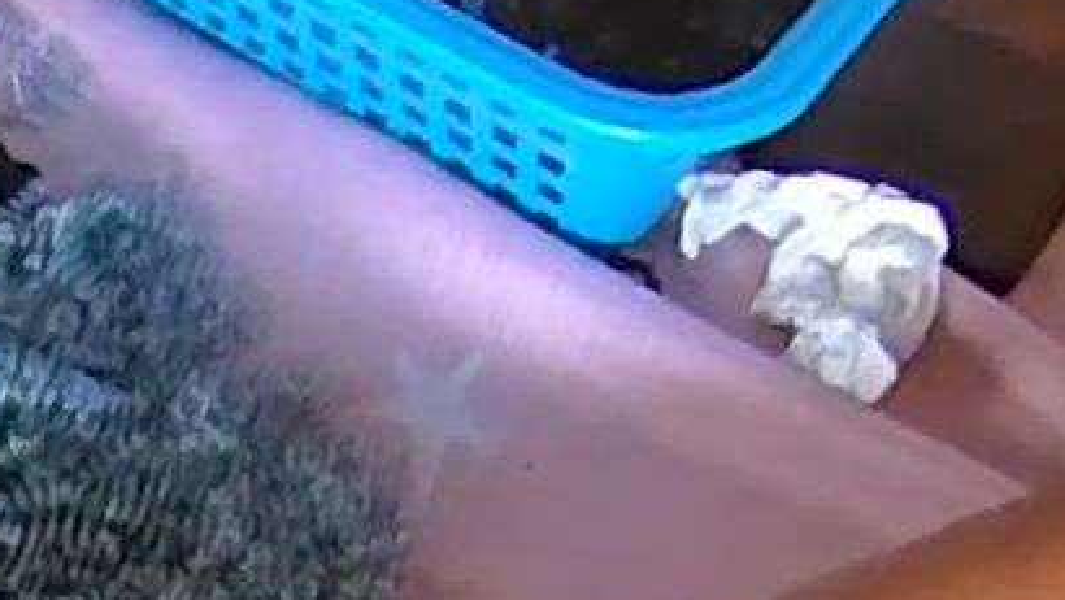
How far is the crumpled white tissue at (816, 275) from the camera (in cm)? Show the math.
Opposite edges: (677, 249), (949, 249)
Actual span ~ 6.4 cm
Span in the image = 949 - 677 = 272 px
Focal length ~ 1870 px
Depth = focal length * actual span / span in the image = 1870 * 6.4 / 272 = 44.0 cm
